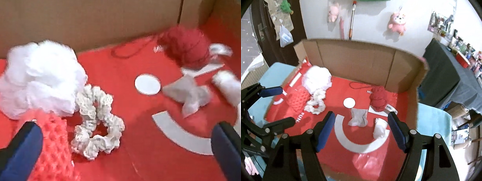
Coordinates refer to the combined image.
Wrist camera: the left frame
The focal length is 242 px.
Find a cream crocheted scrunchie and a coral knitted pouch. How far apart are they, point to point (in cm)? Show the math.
Cream crocheted scrunchie: pixel (96, 127), depth ≈ 24.2 cm
Coral knitted pouch: pixel (51, 148), depth ≈ 18.2 cm
Offset across the image ≈ 3.1 cm
Depth offset = 24.2 - 18.2 = 6.0 cm
Distance = sqrt(offset across the image^2 + depth offset^2) = sqrt(3.1^2 + 6.0^2) = 6.8 cm
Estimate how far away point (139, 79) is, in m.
0.30
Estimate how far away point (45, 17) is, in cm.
26.2
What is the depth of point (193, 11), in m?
0.34
